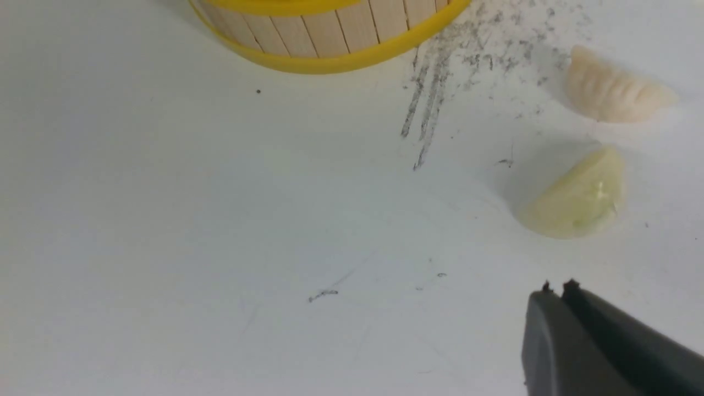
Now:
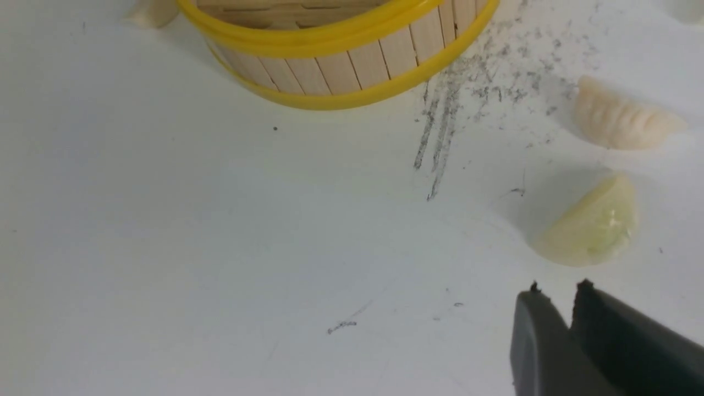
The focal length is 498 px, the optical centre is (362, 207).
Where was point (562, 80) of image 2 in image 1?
[554, 50]
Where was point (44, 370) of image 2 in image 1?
[15, 334]
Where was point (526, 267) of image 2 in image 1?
[511, 239]
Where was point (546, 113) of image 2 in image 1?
[538, 83]
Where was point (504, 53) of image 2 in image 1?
[496, 20]
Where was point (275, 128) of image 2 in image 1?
[258, 92]
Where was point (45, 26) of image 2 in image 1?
out of view
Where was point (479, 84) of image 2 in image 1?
[470, 52]
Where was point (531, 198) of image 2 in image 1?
[518, 170]
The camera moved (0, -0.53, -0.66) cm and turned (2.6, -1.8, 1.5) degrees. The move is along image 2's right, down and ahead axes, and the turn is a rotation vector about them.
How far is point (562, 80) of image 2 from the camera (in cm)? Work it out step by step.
Match in image 1: (554, 50)
Lens distortion: small
Without the rotation = (554, 50) rotated by (-2.6, 1.8, -1.5) degrees = (566, 68)
Parallax in y = 68 − 80 = -12 px
Pixels from centre = 68 − 207 = -139 px
Depth = (focal length × move down − pixels from centre × move ahead) / parallax = (498 × (-0.53) − (-139) × (-0.66)) / (-12) = (-263.94 − 91.74) / (-12) = -355.68 / (-12) = 29.6 cm
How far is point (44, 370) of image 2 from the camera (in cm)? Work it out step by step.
Match in image 1: (15, 334)
Lens distortion: small
Without the rotation = (15, 334) rotated by (-2.6, 1.8, -1.5) degrees = (37, 364)
Parallax in x = 37 − 44 = -7 px, too small to triangulate
Estimated depth ≈ 30.6 cm
